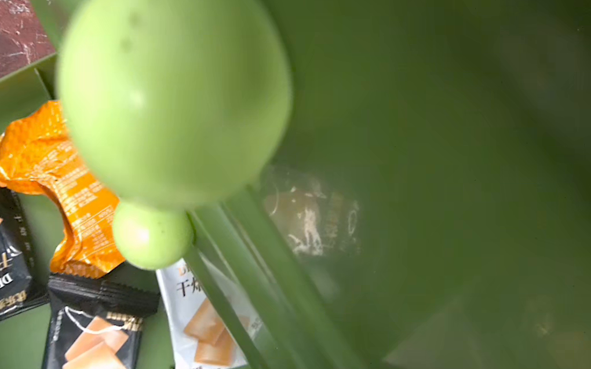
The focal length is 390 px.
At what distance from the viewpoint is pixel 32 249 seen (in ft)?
0.584

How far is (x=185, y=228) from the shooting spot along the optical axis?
0.104 metres

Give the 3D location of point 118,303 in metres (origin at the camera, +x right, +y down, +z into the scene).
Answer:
(-0.087, 0.055, 0.177)

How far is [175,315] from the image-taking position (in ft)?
0.602

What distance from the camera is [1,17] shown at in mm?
211

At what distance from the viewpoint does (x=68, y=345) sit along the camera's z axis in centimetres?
16.5

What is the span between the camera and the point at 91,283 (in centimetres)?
17.6

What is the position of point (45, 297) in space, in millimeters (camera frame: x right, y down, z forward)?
(-125, 54, 173)

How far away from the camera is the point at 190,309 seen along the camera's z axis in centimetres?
18.6

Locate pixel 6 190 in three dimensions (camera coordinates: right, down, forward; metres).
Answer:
(-0.153, 0.003, 0.178)

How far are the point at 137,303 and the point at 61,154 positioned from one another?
8.1 centimetres

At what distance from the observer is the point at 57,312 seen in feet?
0.546

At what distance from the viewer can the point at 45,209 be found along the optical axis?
0.616ft
